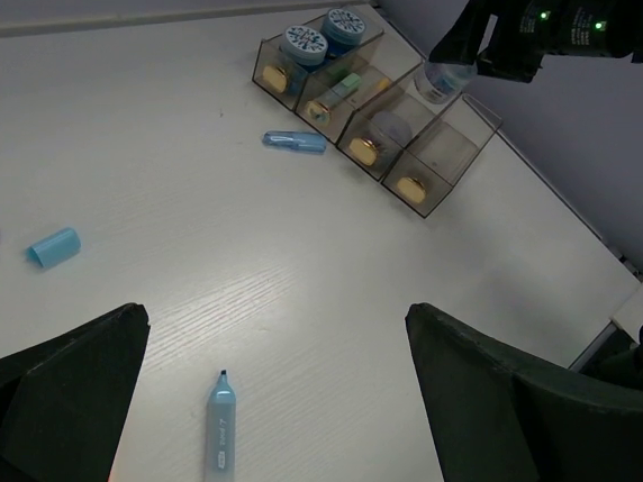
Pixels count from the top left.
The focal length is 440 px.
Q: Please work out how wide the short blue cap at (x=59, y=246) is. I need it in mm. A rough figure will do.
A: about 25 mm
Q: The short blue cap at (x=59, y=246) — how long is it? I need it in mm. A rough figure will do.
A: about 43 mm
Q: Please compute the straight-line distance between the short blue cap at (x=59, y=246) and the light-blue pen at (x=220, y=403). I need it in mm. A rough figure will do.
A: about 201 mm
